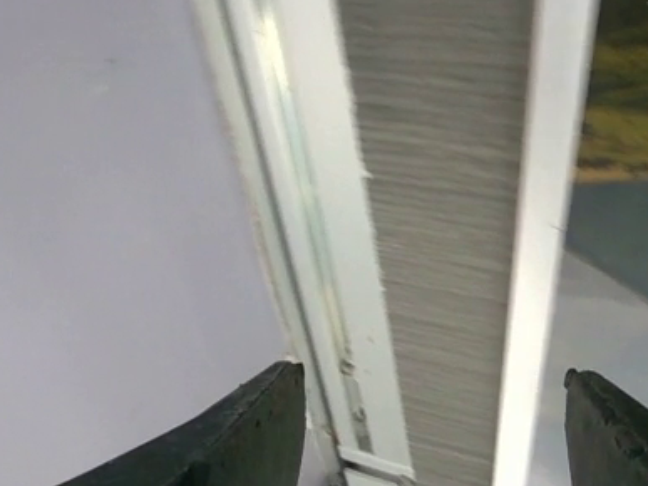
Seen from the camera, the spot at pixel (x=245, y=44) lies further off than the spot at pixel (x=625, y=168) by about 0.069 meters.
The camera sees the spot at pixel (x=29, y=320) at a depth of 0.244 meters.
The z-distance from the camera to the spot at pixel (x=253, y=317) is 0.347 meters.
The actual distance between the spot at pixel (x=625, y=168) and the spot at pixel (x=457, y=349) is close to 0.094 meters.
